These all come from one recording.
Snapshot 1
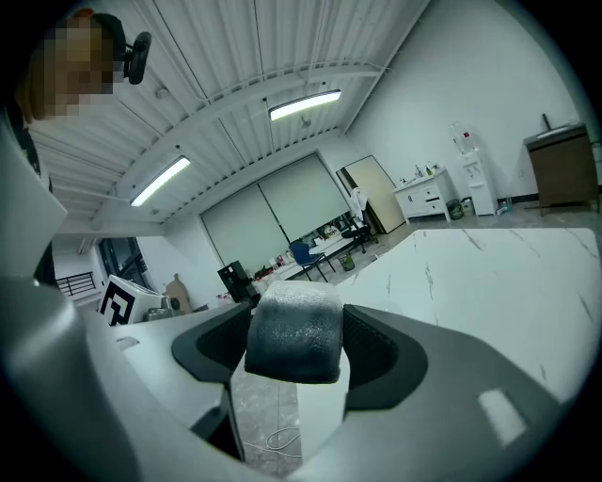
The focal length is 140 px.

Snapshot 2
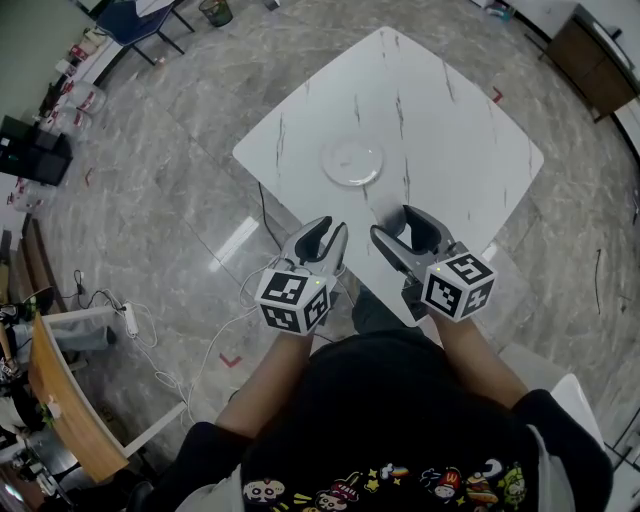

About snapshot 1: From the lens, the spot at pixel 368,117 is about 2.38 meters away.
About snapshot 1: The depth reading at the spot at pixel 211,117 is 1.23 meters.
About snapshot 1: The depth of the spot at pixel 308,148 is 3.26 meters.
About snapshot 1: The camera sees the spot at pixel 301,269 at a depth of 3.29 meters.
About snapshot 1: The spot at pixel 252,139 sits 2.33 meters from the camera.
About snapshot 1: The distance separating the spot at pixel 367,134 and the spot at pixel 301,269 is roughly 3.60 meters.
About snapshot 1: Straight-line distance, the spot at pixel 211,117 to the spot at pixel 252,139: 1.19 meters.
